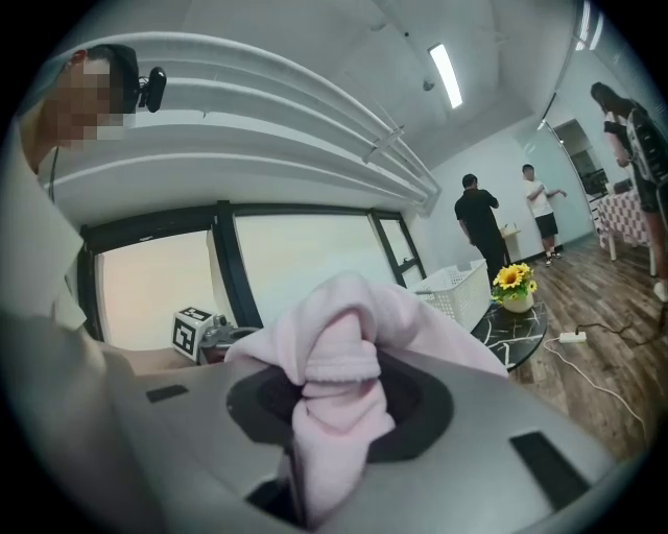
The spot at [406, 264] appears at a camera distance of 88.7 inches.
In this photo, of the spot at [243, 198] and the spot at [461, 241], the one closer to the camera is the spot at [243, 198].
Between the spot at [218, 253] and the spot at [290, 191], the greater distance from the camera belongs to the spot at [290, 191].
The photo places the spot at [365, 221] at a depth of 76.1 inches.
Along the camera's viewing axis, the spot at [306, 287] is 45.0 inches out.
